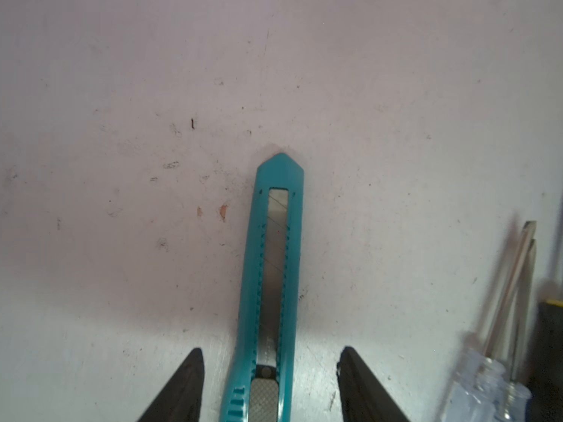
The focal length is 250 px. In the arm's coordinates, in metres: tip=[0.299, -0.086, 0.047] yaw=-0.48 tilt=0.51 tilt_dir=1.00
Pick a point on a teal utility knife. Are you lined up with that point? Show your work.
Teal utility knife: at (258, 393)
Where the gripper would land: (263, 335)
Offset right in the picture ≈ -0.004 m
Offset up in the picture ≈ -0.026 m
Picture right, in the arm's axes = (cos(yaw), sin(yaw)) = (cos(-0.48), sin(-0.48)) = (0.887, -0.462)
Picture up, in the arm's axes = (-sin(yaw), cos(yaw)) = (0.462, 0.887)
Move = offset right · picture right + offset up · picture up = -0.004 · (0.887, -0.462) + (-0.026) · (0.462, 0.887) = (-0.016, -0.021) m
New position = tip + move = (0.299, -0.086) + (-0.016, -0.021) = (0.283, -0.107) m
Length of the move = √((-0.016)² + (-0.021)²) = 0.026 m
Lined up (within 0.02 m)? 0.026 ≥ 0.02, so no
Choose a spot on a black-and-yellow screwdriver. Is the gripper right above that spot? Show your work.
Black-and-yellow screwdriver: at (562, 417)
Where the gripper would land: (263, 335)
Offset right in the picture ≈ 0.140 m
Offset up in the picture ≈ -0.035 m
Picture right, in the arm's axes = (cos(yaw), sin(yaw)) = (cos(-0.48), sin(-0.48)) = (0.887, -0.462)
Picture up, in the arm's axes = (-sin(yaw), cos(yaw)) = (0.462, 0.887)
Move = offset right · picture right + offset up · picture up = 0.140 · (0.887, -0.462) + (-0.035) · (0.462, 0.887) = (0.108, -0.096) m
New position = tip + move = (0.299, -0.086) + (0.108, -0.096) = (0.407, -0.182) m
Length of the move = √(0.108² + (-0.096)²) = 0.144 m
Lined up (within 0.02 m)? 0.144 ≥ 0.02, so no
